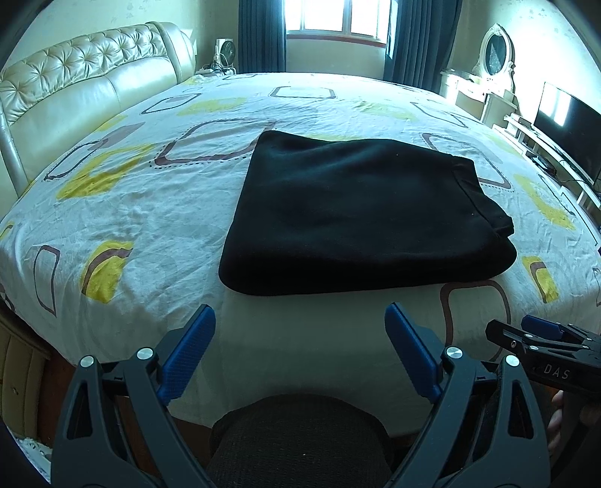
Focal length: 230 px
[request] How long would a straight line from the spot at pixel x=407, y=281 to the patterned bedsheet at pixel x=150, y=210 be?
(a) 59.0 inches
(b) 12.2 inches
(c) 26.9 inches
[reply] (b) 12.2 inches
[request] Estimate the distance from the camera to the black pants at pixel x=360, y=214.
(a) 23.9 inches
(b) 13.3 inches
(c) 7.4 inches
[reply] (c) 7.4 inches
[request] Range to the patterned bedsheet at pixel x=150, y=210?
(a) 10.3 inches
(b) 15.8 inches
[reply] (a) 10.3 inches
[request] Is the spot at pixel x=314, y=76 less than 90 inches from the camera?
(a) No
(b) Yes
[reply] (b) Yes
